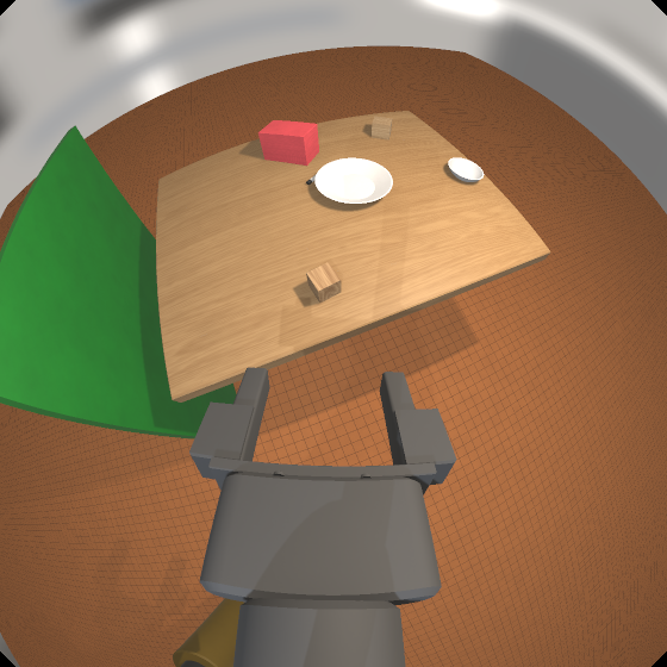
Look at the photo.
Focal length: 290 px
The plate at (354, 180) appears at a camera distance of 0.496m.
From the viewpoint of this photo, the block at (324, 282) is 0.375m away.
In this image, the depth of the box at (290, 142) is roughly 0.478m.
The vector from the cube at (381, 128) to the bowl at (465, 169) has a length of 0.211m.
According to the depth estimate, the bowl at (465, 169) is 0.512m from the camera.
